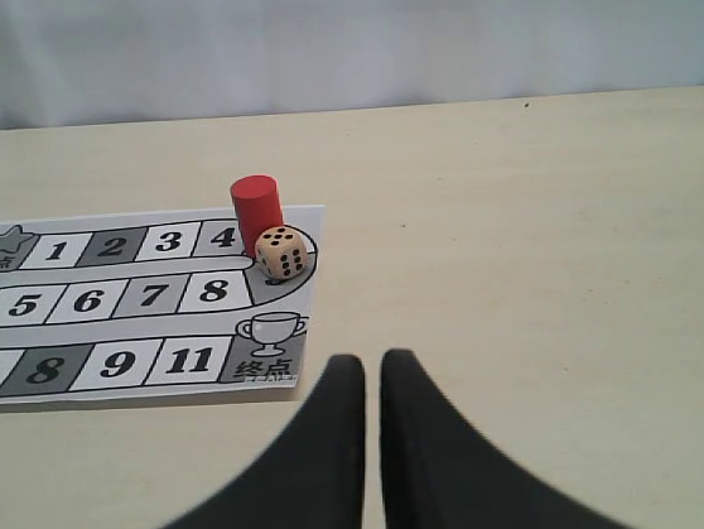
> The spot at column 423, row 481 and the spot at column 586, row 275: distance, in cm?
37.9 centimetres.
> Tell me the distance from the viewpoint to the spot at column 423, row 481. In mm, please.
71 millimetres.
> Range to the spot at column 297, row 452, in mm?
79 millimetres.
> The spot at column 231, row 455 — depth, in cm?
33.3 centimetres.
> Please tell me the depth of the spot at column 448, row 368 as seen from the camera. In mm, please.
366 millimetres.
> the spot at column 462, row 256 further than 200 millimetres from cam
Yes.
